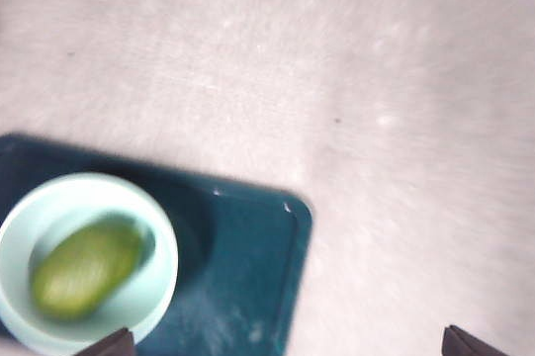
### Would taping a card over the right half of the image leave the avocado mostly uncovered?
Yes

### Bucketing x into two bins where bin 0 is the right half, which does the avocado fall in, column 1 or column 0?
Column 1

